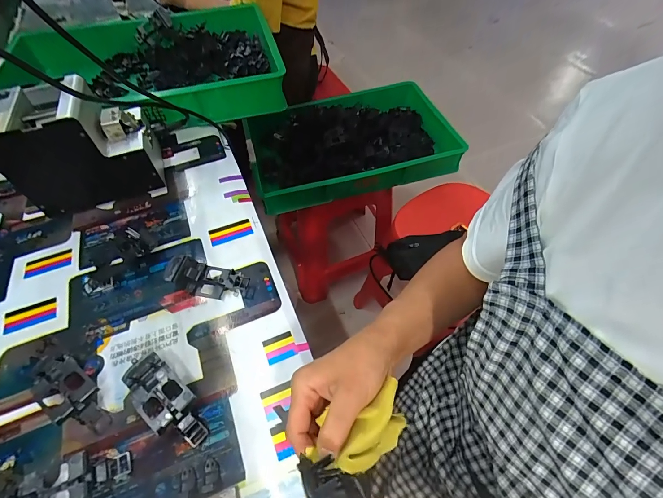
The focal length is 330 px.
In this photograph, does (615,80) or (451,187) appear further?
(451,187)

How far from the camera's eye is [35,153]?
0.417m

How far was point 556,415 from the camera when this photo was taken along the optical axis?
221 millimetres

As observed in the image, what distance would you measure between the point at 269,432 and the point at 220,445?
0.163 ft

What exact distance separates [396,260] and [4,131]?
660 millimetres

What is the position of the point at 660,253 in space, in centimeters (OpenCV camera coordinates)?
(16.8, 0.3, 17.4)

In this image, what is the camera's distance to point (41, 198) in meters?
0.461

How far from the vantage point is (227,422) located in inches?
13.01

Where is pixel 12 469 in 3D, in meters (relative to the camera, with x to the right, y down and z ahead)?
(-0.317, 0.220, 0.303)

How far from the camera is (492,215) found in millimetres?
312

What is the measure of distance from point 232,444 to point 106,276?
11.03 inches

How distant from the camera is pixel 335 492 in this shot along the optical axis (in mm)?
227

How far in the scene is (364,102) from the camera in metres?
1.002

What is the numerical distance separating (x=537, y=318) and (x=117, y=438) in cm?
40.4

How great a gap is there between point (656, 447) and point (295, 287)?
111.2cm

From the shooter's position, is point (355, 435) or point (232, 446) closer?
point (355, 435)

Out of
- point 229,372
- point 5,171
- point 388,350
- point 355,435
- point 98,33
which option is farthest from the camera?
point 98,33

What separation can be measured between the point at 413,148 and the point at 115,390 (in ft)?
2.831

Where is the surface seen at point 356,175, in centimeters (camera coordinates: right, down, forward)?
(5.9, -17.7, 80.3)

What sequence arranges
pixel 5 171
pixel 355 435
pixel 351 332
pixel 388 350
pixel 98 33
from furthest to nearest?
pixel 351 332, pixel 98 33, pixel 5 171, pixel 388 350, pixel 355 435

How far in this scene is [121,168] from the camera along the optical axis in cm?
47.5

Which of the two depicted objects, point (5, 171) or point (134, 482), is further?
point (5, 171)

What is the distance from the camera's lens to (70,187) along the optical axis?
18.40 inches
